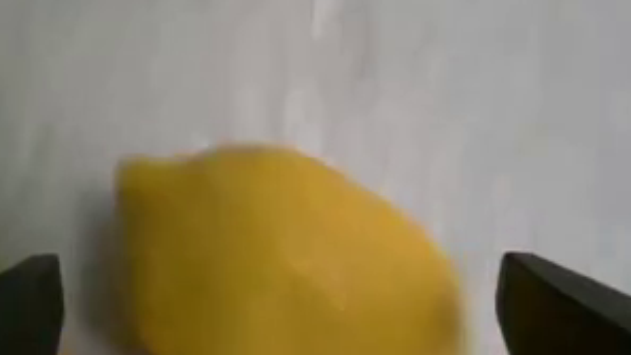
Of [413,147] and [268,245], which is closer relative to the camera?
[268,245]

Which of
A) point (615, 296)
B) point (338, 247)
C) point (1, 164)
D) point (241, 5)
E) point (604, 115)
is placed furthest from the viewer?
point (604, 115)

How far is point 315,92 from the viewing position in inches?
6.65

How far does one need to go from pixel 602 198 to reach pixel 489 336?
0.051 meters

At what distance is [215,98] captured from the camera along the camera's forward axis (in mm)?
159

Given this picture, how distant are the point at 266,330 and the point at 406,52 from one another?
94mm

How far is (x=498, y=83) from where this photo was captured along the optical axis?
189mm

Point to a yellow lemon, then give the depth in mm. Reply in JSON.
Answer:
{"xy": [283, 305], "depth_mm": 111}

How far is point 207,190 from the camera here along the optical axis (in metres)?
0.115

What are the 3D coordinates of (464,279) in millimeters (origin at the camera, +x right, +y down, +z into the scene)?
(35, 25, 176)

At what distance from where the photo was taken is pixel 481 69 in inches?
7.38

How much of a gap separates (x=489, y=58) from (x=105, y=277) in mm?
114

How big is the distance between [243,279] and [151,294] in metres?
0.018

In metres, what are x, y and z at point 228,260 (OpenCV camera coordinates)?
(-0.014, 0.013, 0.111)

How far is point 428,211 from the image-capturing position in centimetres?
17.5

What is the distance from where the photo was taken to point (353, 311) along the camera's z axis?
11.5 cm

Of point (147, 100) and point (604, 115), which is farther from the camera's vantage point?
point (604, 115)

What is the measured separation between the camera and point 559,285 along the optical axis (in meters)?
0.096
